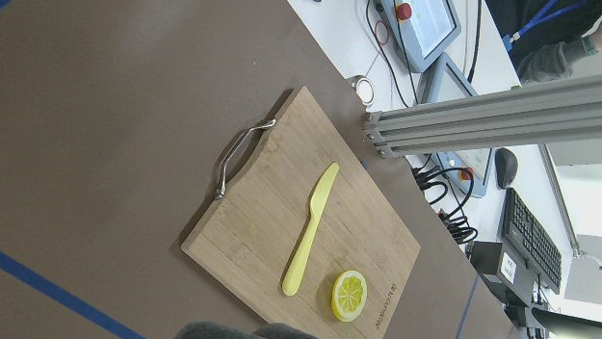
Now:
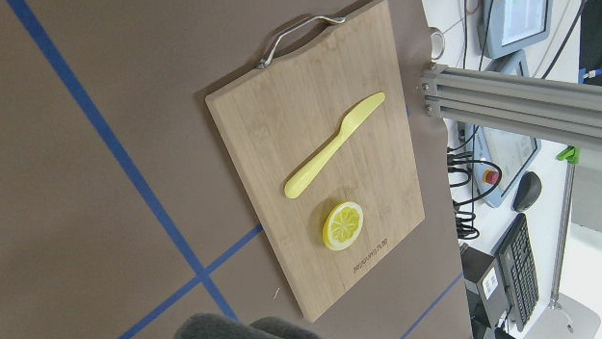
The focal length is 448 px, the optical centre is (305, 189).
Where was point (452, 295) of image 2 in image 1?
[477, 298]
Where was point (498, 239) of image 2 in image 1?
[498, 223]
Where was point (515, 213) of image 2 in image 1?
[503, 191]
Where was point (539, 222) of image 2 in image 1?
[529, 187]
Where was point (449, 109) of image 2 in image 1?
[399, 147]
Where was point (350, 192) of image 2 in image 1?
[342, 261]
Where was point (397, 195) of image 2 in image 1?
[387, 240]
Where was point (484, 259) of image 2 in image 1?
[494, 248]
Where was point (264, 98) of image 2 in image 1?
[232, 223]
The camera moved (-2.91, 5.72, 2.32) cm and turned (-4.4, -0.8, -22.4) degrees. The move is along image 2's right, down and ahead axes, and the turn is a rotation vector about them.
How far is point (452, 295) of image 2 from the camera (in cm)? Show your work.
Match in image 1: (477, 298)
Lens distortion: small
Corrected for the turn = (477, 298) rotated by (4.4, 0.8, 22.4) degrees = (433, 321)
Disparity in y = 321 - 295 = 26 px
Pixels from centre = 321 - 189 = 132 px
Depth = (focal length * move down - pixels from centre * move ahead) / disparity = (448 * 5.72 - 132 * 2.32) / 26 = (2562.56 - 306.24) / 26 = 2256.32 / 26 = 86.8 cm
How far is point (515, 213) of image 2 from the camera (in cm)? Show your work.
Match in image 1: (503, 191)
Lens distortion: small
Corrected for the turn = (503, 191) rotated by (4.4, 0.8, 22.4) degrees = (500, 234)
Disparity in y = 234 - 213 = 21 px
Pixels from centre = 234 - 189 = 45 px
Depth = (focal length * move down - pixels from centre * move ahead) / disparity = (448 * 5.72 - 45 * 2.32) / 21 = (2562.56 - 104.4) / 21 = 2458.16 / 21 = 117.1 cm
